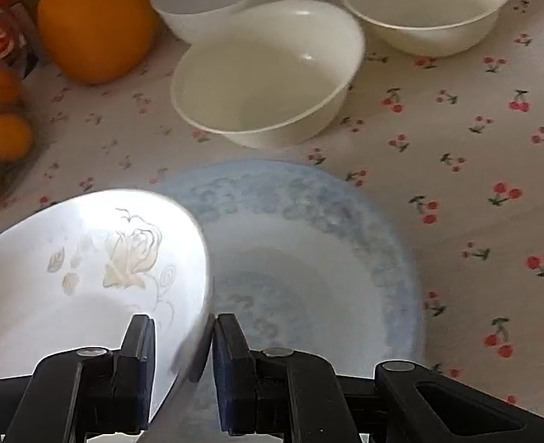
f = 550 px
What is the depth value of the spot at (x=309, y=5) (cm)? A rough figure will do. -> 32 centimeters from the camera.
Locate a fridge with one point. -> I don't see a fridge.
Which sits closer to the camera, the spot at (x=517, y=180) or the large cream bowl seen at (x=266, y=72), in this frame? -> That would be the spot at (x=517, y=180).
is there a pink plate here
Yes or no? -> no
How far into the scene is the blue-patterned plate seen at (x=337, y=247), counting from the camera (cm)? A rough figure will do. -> The blue-patterned plate seen at (x=337, y=247) sits about 25 centimeters away.
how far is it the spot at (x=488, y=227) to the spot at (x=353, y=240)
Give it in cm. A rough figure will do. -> It's about 7 centimeters.
